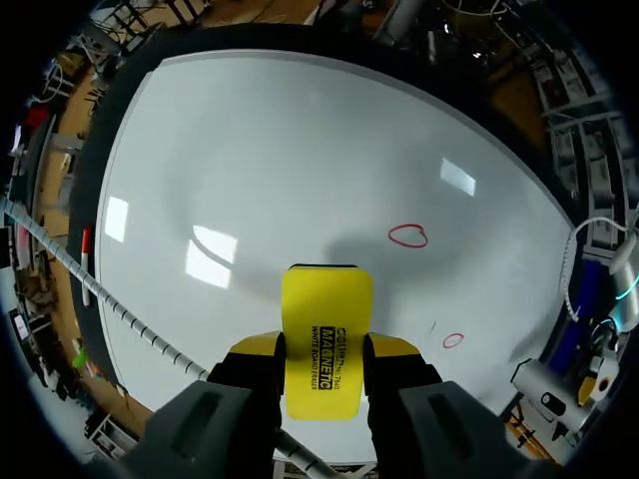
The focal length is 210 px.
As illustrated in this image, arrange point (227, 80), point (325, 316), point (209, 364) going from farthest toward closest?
point (209, 364) → point (227, 80) → point (325, 316)

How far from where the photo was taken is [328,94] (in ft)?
0.54

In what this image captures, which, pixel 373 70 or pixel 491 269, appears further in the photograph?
pixel 491 269

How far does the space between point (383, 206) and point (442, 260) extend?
0.275 ft

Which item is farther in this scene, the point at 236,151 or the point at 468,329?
the point at 468,329

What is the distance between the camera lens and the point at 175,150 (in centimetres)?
15.9

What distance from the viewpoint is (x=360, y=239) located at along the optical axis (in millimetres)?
180

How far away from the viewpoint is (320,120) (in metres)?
0.17

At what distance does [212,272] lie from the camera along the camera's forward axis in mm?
175

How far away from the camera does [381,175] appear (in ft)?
0.57

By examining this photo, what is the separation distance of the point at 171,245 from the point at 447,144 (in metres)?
0.30

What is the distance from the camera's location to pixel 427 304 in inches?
7.54

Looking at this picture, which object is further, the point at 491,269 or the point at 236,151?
the point at 491,269

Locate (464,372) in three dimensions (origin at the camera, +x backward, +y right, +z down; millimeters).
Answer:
(-212, 203, 187)

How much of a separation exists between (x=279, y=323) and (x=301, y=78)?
0.790 feet

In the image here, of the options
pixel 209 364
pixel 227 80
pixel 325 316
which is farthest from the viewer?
pixel 209 364

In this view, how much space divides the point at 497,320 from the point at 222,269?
1.137 feet

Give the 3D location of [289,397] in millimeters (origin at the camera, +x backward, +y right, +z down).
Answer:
(-96, -20, 88)

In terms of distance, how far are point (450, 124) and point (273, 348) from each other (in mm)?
253

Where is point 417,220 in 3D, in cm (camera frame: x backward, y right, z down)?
(-18.0, 8.6, -2.2)

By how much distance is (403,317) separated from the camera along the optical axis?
7.54 inches

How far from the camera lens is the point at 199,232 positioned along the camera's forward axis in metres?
0.17

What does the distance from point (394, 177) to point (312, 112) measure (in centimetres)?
9.6
